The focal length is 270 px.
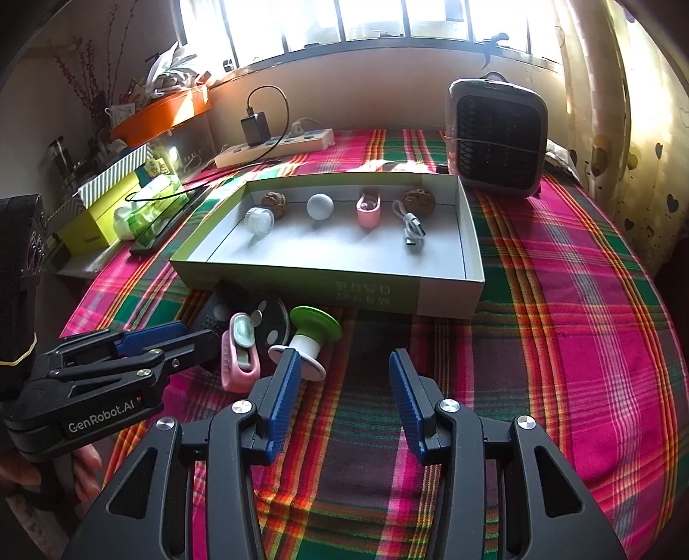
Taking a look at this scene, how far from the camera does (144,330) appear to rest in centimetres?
14.3

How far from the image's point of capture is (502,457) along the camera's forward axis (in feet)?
0.198

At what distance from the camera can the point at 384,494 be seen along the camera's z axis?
0.325ft

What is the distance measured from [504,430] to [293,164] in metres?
0.428

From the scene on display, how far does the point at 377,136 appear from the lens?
45.6 cm

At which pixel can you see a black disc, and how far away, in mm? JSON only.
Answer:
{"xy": [273, 321], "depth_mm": 154}

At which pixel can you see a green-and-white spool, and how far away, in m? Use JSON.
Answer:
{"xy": [308, 338], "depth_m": 0.142}

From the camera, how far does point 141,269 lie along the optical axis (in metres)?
0.271

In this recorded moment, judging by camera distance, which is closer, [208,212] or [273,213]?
[273,213]

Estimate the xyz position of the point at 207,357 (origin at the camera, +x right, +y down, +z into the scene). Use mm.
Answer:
(-81, 41, 141)

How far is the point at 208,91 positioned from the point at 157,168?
24.9cm

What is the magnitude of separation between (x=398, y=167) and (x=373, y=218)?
14.6 cm

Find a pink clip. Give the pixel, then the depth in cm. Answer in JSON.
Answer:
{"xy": [239, 360], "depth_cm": 14.0}

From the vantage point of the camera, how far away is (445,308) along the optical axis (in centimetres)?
15.4

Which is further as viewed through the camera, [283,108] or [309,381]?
[283,108]

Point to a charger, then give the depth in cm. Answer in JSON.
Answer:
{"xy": [254, 129], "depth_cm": 43.5}

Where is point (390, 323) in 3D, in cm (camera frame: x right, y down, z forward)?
(3.1, 2.2, 16.8)

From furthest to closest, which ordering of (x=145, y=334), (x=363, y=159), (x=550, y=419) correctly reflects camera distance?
(x=363, y=159)
(x=145, y=334)
(x=550, y=419)

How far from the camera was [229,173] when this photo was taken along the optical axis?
1.445ft

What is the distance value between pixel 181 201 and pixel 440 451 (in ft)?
1.629

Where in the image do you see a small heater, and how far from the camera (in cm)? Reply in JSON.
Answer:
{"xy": [497, 140], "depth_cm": 20.9}

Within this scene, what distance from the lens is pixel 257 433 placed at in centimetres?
7.0

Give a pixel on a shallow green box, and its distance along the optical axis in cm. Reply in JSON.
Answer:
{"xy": [344, 293], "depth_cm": 16.7}
